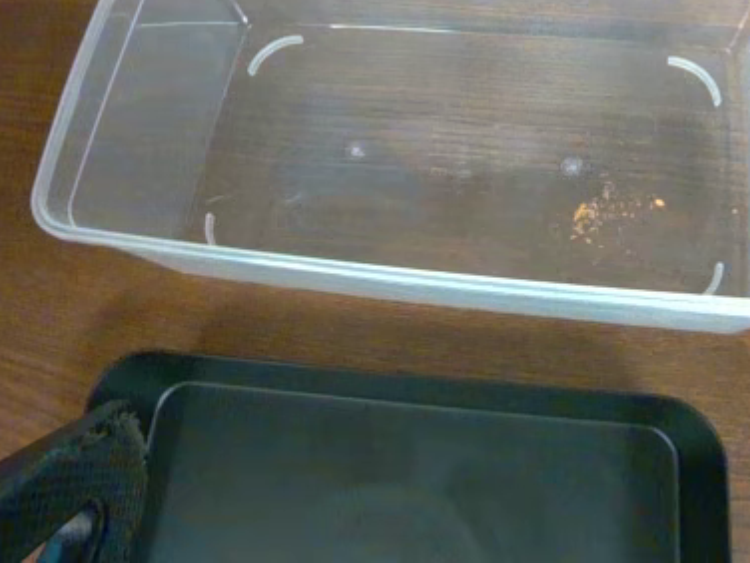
the shallow black tray at pixel (322, 464) lateral side vs the fingertips = left
the shallow black tray at pixel (322, 464) forward offset from fingertips along the approach axis (inches) = 5.8
